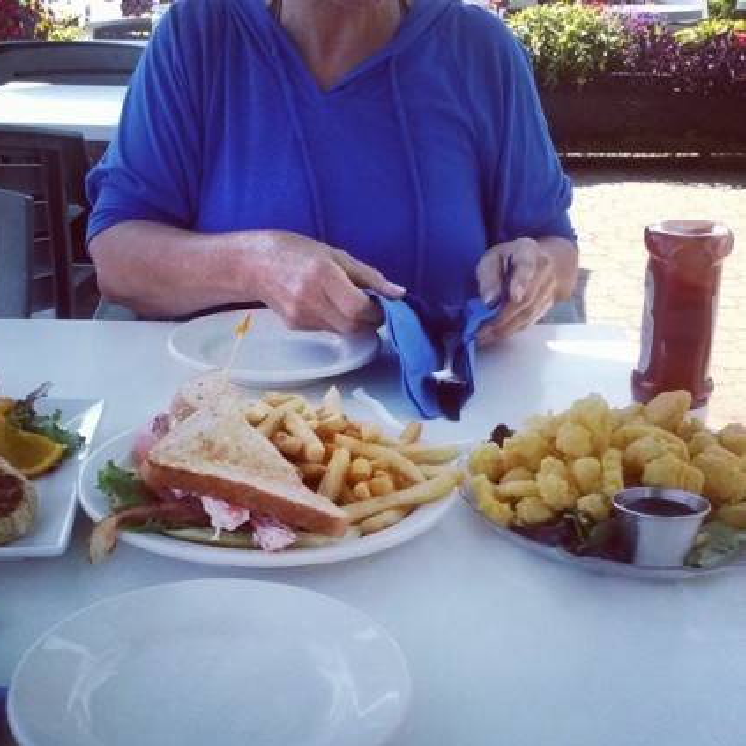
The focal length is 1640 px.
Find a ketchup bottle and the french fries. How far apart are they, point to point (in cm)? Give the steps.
Ketchup bottle: pixel (679, 307), depth ≈ 121.6 cm
French fries: pixel (357, 459), depth ≈ 106.5 cm
Gap in the image plane ≈ 26.8 cm
Depth gap = 121.6 − 106.5 = 15.1 cm
Distance = √(gap in the image plane² + depth gap²) = √(26.8² + 15.1²) = 30.8 cm
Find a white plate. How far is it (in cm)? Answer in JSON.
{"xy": [207, 695], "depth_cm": 87.1}
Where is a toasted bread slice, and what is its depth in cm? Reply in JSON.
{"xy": [237, 469], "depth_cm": 100.3}
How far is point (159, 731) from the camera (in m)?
0.844
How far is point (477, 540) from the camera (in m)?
1.039
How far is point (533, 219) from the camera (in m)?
1.621
